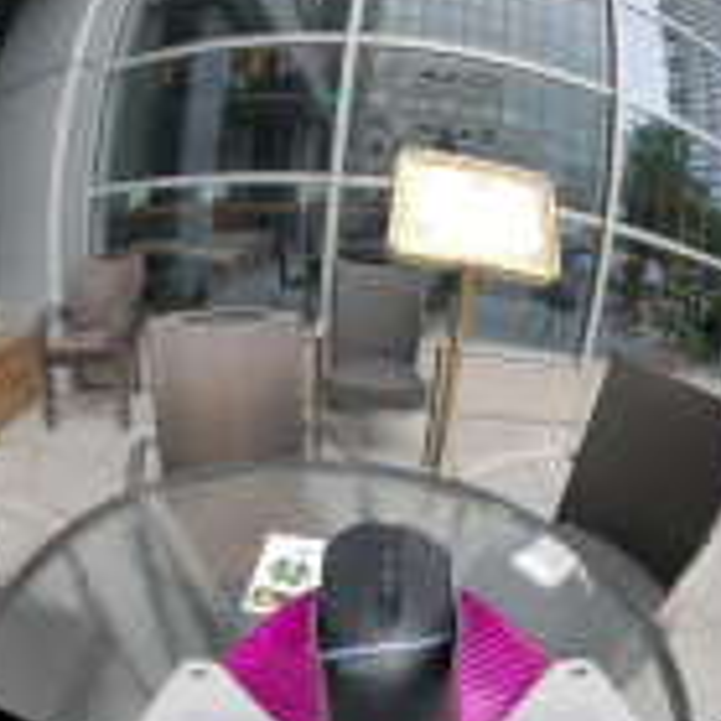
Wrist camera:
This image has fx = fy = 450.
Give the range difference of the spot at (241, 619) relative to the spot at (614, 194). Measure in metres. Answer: About -2.06 m
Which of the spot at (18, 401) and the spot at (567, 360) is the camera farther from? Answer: The spot at (567, 360)
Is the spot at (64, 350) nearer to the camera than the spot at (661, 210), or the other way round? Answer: The spot at (64, 350)
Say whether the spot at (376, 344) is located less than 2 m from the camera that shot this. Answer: Nope
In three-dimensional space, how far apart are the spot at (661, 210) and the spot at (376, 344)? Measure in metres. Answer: About 2.29 m
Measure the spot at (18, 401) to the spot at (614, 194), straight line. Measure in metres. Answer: About 4.20 m
